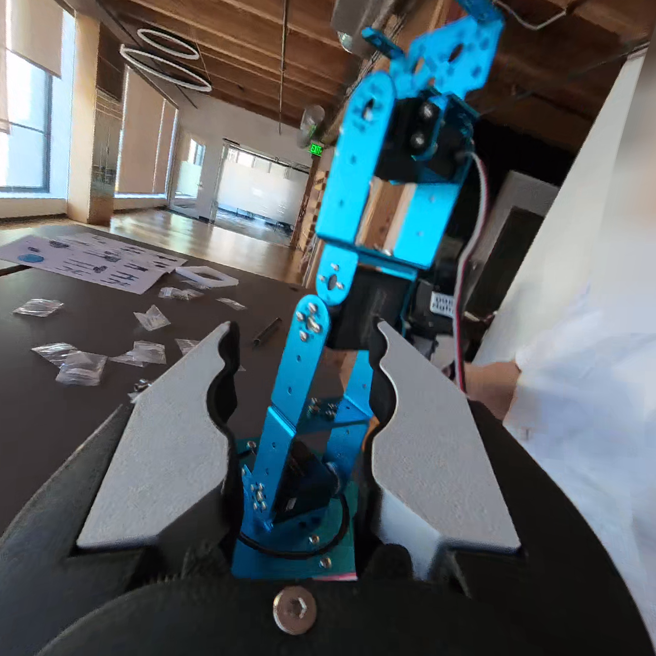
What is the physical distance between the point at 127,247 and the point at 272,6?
4878mm

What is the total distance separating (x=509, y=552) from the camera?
60 millimetres

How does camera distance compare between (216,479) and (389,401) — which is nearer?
(216,479)

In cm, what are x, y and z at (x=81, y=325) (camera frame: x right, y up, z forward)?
(-35.9, 0.1, 50.8)

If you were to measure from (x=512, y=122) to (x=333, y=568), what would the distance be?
19.315 ft

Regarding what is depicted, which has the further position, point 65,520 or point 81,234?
point 81,234

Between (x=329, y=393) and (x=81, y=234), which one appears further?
(x=81, y=234)

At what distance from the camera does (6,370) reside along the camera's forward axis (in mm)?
362

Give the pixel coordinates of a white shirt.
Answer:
(606, 344)

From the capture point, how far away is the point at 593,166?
2950mm

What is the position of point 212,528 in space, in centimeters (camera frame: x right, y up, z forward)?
(-2.3, -4.0, 6.7)

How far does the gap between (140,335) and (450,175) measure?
1.633ft

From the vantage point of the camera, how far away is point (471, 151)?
0.172 metres

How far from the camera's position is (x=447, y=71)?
0.174m

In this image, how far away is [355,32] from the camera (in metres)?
3.391

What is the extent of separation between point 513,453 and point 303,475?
0.504ft

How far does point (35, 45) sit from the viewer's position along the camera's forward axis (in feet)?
15.498

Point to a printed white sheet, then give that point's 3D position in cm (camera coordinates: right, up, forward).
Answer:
[84,259], at (-53.0, 14.2, 76.8)

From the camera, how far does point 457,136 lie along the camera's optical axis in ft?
0.559
